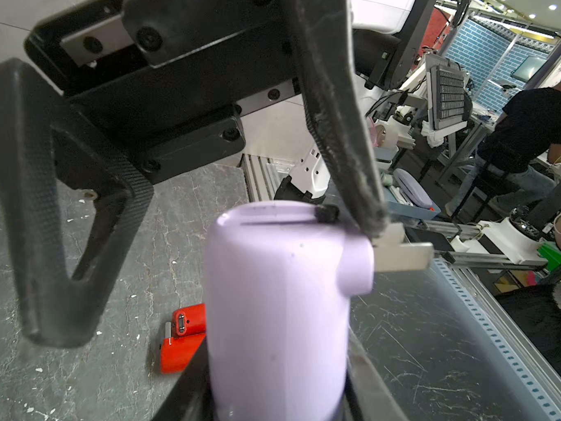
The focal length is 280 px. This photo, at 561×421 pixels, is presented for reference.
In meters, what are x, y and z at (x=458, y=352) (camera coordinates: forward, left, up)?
(0.547, -0.341, -0.253)

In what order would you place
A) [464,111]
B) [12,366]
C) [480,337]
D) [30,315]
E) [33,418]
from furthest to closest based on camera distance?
[464,111]
[480,337]
[12,366]
[33,418]
[30,315]

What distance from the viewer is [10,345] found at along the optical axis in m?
0.329

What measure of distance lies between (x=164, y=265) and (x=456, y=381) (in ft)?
1.768

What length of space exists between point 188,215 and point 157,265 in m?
0.128

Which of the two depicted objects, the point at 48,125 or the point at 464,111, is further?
the point at 464,111

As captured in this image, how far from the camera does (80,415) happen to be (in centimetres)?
30.9

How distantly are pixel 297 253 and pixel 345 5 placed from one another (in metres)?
0.054

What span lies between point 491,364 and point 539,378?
0.106 meters

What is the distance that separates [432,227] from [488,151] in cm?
192.6

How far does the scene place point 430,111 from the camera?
666 mm

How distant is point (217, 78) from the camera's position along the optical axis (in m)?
0.107

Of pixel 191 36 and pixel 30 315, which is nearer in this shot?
pixel 30 315

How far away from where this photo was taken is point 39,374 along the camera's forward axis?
32.0 centimetres

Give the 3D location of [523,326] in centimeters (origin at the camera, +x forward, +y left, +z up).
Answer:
(70.0, -59.7, -26.6)

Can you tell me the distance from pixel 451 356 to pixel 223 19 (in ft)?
2.112

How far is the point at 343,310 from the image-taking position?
6.9 cm

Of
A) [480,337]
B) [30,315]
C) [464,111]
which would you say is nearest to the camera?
[30,315]

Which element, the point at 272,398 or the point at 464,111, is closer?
the point at 272,398

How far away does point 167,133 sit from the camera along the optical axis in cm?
11.9

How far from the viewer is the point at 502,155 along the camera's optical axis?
211.8cm

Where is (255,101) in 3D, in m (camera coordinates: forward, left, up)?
(0.119, 0.011, 0.045)

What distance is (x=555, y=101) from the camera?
1.857 metres
